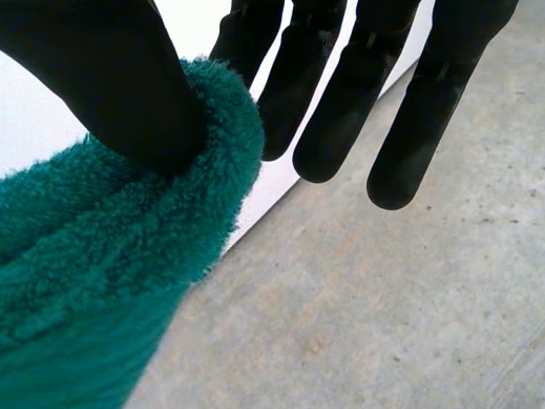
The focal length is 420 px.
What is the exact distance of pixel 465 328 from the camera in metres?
0.644

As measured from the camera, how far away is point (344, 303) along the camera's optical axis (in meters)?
0.757

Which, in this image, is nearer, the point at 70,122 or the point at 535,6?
the point at 70,122

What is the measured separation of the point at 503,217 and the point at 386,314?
0.266m

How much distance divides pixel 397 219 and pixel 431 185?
0.098m

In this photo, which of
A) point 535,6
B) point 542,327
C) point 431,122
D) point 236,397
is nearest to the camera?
point 431,122

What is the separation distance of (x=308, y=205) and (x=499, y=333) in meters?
0.447

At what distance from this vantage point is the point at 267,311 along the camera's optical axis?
819 millimetres

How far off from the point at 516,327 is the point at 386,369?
0.200 m

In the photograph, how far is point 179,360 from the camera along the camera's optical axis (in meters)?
0.845

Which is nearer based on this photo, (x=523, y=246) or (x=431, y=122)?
(x=431, y=122)

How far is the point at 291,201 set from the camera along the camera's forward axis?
965 mm

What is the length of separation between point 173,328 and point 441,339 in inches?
21.32

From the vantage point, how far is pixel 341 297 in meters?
0.767

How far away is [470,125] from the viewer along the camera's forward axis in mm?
872

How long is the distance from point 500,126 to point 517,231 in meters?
0.251

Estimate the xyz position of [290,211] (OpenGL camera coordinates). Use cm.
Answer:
(4.0, -1.6, -94.6)

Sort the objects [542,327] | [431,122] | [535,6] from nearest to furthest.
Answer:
[431,122]
[542,327]
[535,6]

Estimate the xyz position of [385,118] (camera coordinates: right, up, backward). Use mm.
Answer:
(268, 204, -979)

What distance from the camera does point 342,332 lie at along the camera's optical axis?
28.61 inches

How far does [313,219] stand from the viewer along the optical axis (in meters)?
0.903

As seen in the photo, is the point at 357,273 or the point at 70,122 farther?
the point at 357,273

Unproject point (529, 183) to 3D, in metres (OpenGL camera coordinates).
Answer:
(0.458, 0.038, -0.740)
